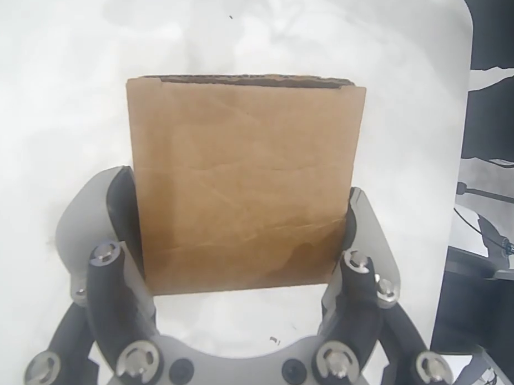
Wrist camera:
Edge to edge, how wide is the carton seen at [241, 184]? I'd say 7.7 centimetres.
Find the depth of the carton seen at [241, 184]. Maybe 9.3 centimetres.
